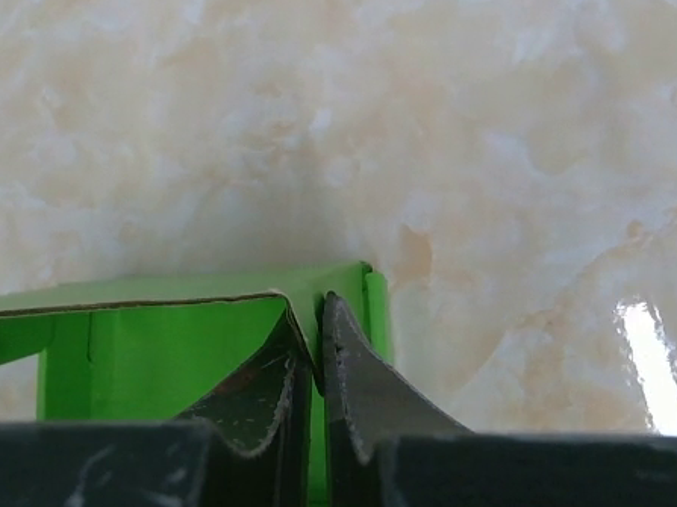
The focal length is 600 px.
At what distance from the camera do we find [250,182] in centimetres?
24.1

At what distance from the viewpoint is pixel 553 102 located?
0.722ft

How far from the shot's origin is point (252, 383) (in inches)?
3.60

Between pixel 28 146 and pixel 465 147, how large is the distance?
194 mm

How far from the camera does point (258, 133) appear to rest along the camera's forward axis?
24.3cm

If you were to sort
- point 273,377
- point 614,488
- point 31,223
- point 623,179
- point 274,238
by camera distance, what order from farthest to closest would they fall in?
point 31,223
point 274,238
point 623,179
point 273,377
point 614,488

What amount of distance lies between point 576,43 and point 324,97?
99 millimetres

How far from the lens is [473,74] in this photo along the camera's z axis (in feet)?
0.748

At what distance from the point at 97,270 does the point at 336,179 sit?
0.108 metres

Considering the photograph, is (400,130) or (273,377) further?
(400,130)

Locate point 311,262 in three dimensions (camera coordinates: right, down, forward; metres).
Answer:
(-0.011, 0.003, 0.231)

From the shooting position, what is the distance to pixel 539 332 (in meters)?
0.210

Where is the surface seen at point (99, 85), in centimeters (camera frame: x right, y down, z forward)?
(-10.8, -7.6, 26.3)

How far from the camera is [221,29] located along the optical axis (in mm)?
254

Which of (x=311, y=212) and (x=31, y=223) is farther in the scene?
(x=31, y=223)

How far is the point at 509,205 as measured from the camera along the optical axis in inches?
8.58

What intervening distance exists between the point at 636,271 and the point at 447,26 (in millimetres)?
117

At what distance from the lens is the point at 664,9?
216 mm

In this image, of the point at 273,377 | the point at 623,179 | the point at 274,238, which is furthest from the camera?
the point at 274,238

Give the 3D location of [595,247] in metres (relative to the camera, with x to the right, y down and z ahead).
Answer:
(0.091, -0.002, 0.210)

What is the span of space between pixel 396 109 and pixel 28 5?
189 mm

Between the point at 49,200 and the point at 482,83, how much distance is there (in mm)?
191

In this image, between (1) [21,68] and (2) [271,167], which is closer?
(2) [271,167]
